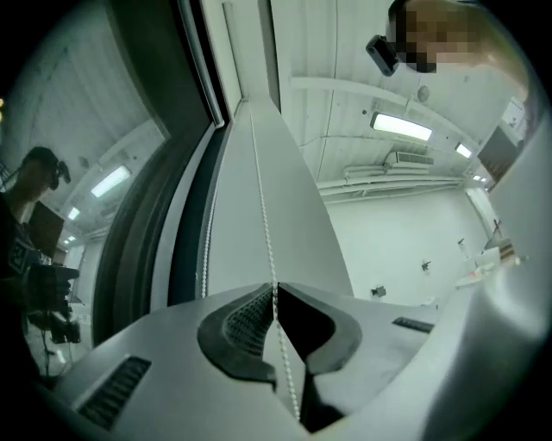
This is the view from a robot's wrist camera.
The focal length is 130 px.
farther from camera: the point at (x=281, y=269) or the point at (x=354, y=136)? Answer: point at (x=354, y=136)
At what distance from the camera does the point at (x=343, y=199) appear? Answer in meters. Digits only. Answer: 2.06
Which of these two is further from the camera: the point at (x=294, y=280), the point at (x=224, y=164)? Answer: point at (x=224, y=164)
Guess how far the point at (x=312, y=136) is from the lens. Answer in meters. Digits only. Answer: 1.42
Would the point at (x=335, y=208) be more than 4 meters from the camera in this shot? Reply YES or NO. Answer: NO.
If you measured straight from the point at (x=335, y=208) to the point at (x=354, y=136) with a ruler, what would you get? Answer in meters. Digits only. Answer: 1.17
